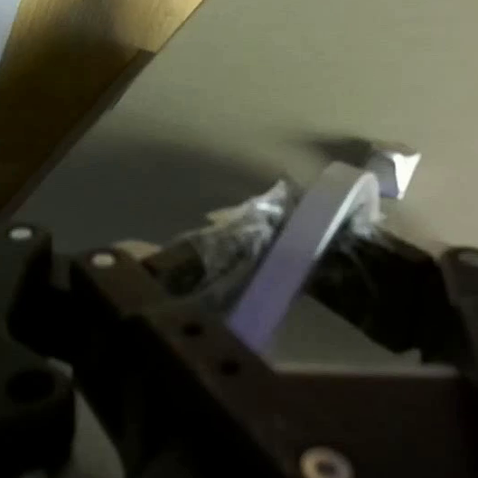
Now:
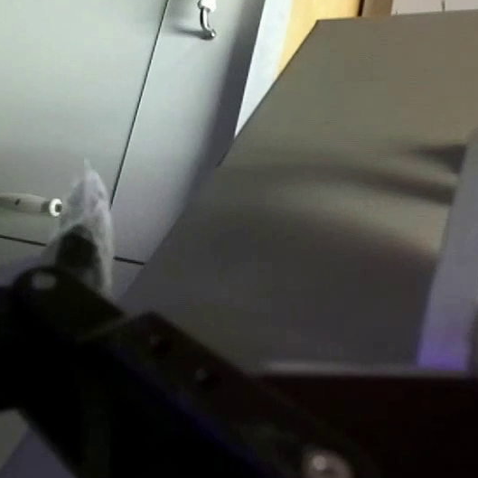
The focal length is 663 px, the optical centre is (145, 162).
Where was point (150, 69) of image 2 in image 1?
out of view
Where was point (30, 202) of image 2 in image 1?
out of view
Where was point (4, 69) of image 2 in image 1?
out of view
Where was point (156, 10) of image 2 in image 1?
out of view
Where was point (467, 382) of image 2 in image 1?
on the gripper
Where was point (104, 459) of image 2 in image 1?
on the gripper
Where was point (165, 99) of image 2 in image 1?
out of view
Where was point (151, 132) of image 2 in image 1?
out of view
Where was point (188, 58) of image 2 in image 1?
out of view
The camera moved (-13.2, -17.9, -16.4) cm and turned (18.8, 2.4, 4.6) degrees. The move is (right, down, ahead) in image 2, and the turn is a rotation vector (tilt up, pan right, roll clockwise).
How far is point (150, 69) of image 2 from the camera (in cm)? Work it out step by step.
In image 1: out of view, so can't triangulate
Depth ≈ 61.6 cm
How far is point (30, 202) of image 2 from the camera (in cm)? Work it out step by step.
In image 1: out of view, so can't triangulate
Depth ≈ 61.3 cm
